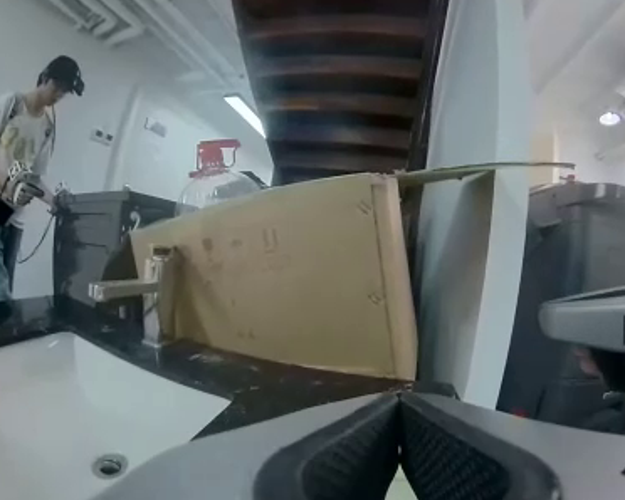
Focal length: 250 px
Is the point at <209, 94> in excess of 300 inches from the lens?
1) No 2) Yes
1)
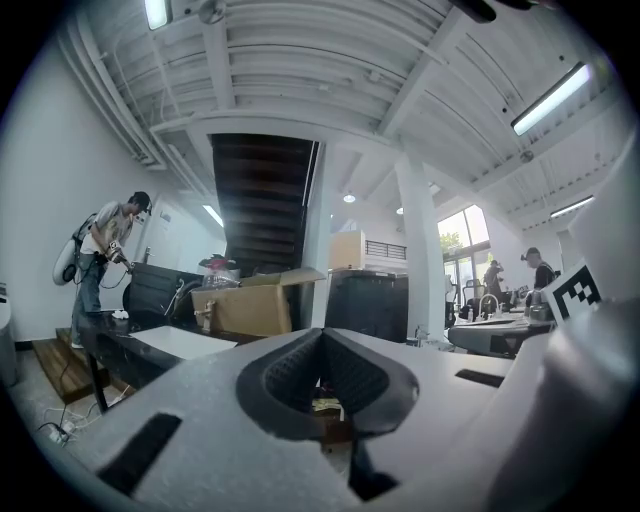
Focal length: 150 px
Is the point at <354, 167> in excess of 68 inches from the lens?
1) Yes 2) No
1)
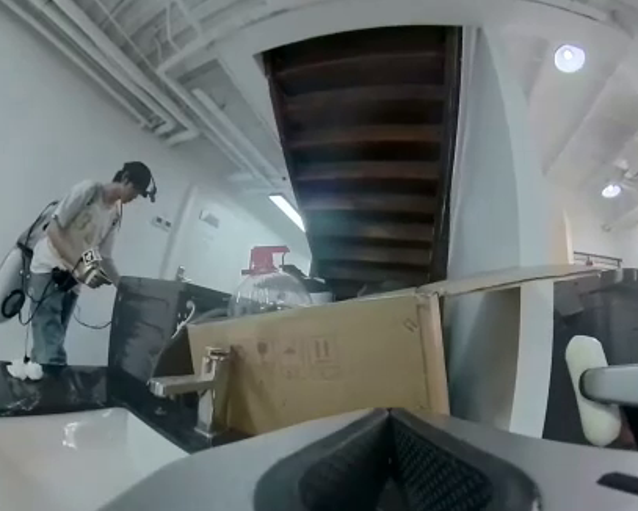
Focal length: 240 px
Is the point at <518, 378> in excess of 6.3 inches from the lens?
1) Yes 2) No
1)
